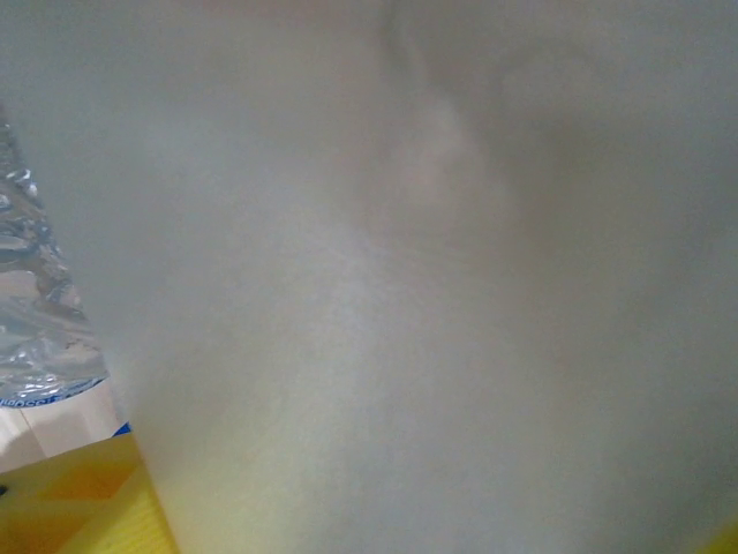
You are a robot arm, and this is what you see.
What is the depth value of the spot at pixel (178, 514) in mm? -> 61
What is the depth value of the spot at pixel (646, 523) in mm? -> 60
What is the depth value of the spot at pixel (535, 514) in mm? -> 61
